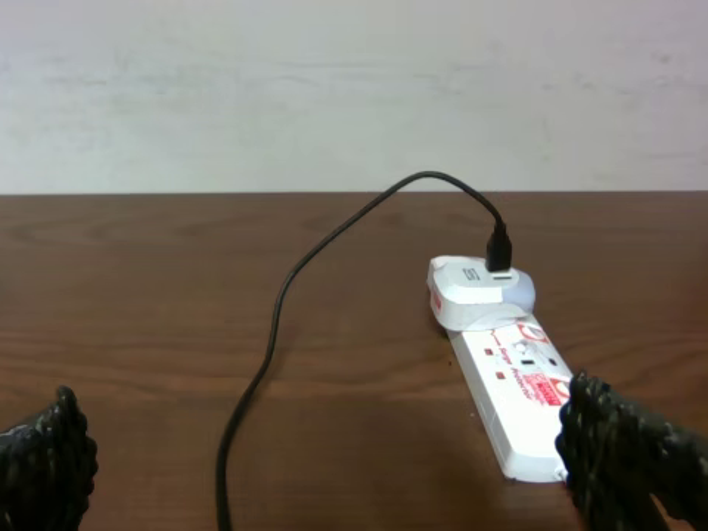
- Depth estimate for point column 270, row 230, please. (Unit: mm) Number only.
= 534
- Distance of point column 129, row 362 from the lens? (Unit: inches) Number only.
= 13.6
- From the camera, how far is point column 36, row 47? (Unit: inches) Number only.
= 20.0
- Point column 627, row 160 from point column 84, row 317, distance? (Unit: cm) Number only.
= 65.8
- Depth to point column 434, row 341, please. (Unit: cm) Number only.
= 38.5
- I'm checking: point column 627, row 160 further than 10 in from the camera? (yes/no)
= yes
